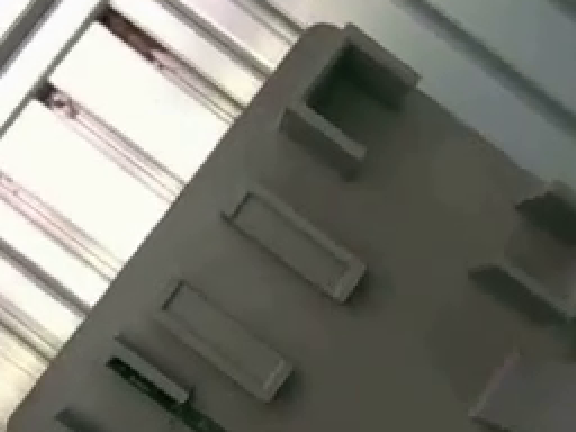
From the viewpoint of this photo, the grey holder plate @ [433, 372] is 34.6 cm away.
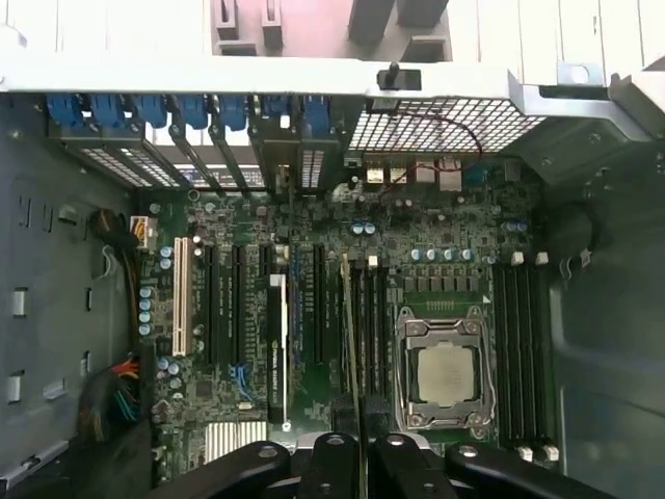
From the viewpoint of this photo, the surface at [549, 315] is 33.0 cm away.
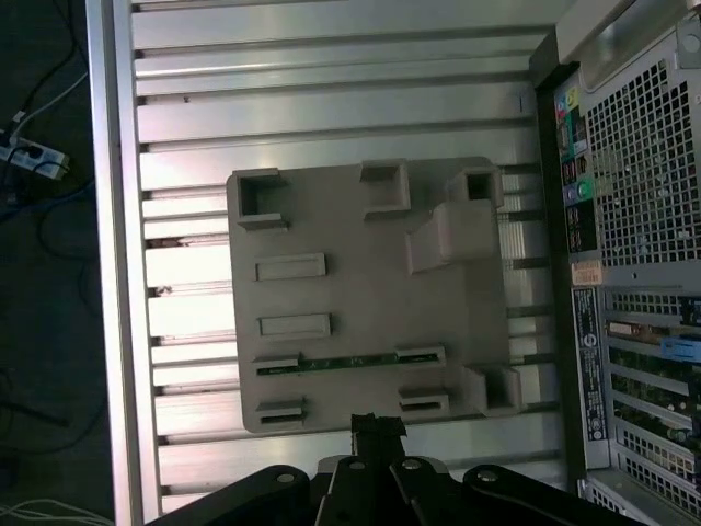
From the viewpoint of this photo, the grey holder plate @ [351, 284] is 34.4 cm away.
